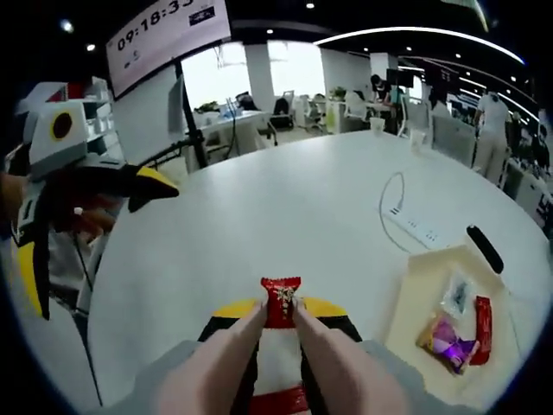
Q1. Is the white power strip seen at (x=415, y=226) or the cream container seen at (x=423, y=285) the nearer one?
A1. the cream container

Q2. Which one is less deep in the scene, the surface at (x=400, y=230) or the red wrapped candy seen at (x=282, y=303)?
A2. the red wrapped candy seen at (x=282, y=303)

Q3. Give me the range from the camera to the surface at (x=179, y=337).
A3. 6.0 in

Q4. Can you tell how far the surface at (x=378, y=273) is from the camera?
A4. 7.8 in

Q5. distance camera the surface at (x=388, y=282)
A5. 7.3 in

Q6. What is the distance between the camera and the surface at (x=331, y=147)?
A6. 23.0 in

Q7. Quick check: how far is the surface at (x=400, y=230) from the red wrapped candy seen at (x=282, y=303)?
A7. 9.3 in

